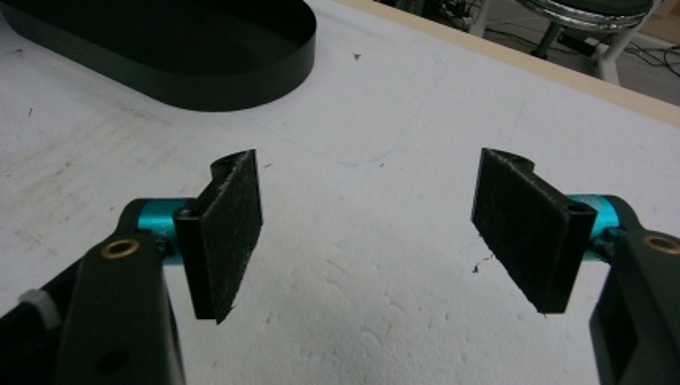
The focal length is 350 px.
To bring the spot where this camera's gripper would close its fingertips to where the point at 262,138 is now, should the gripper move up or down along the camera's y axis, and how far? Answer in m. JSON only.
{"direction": "up", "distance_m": 0.043}

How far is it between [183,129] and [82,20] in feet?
0.61

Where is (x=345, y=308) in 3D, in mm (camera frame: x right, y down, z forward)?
(3, 56, 168)

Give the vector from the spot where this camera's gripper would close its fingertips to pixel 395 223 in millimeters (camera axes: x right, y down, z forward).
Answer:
(23, 12, 89)

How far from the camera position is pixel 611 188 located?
0.766 ft

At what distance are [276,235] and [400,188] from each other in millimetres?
81

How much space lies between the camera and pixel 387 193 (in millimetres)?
216

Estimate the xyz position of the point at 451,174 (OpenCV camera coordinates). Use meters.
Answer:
(0.074, -0.012, 0.230)

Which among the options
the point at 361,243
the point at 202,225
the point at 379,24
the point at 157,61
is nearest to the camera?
the point at 202,225

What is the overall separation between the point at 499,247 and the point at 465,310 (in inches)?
3.49

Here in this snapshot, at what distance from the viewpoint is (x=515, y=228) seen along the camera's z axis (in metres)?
0.09

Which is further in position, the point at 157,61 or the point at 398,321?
the point at 157,61

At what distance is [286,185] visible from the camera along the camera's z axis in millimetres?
213

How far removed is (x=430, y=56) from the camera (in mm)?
321

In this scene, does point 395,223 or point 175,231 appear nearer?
point 175,231

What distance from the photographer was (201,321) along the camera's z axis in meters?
0.16

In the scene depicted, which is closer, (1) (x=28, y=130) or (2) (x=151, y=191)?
(2) (x=151, y=191)

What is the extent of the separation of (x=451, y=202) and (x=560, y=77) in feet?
0.70

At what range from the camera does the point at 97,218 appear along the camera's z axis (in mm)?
187

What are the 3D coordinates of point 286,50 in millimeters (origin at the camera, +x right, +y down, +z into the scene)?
(-47, -124, 305)

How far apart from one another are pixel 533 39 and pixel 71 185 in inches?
79.91

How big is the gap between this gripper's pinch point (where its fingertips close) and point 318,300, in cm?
7.6

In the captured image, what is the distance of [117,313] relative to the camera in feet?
0.18

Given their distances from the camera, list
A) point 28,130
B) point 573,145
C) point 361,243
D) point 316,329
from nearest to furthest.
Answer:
point 316,329, point 361,243, point 28,130, point 573,145

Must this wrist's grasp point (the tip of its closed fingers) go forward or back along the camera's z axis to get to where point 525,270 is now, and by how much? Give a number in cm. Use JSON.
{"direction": "back", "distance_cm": 2.6}

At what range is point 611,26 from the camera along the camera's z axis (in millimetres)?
786

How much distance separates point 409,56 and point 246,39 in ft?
0.49
